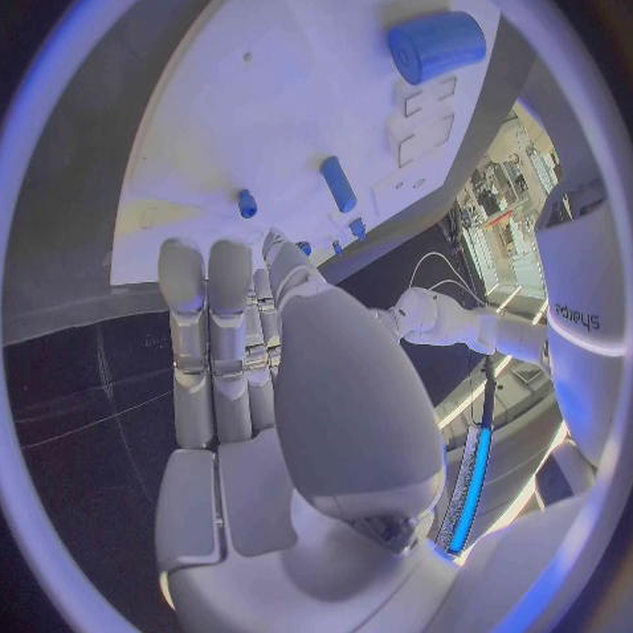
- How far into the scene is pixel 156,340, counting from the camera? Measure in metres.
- 0.526 meters, roughly.
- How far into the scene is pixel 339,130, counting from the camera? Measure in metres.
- 0.112 meters, roughly.
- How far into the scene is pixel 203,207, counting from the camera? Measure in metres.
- 0.114 meters, roughly.
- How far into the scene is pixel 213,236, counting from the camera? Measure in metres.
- 0.150 meters, roughly.
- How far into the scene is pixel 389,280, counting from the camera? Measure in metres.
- 0.750 meters, roughly.
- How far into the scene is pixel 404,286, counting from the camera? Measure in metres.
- 0.734 meters, roughly.
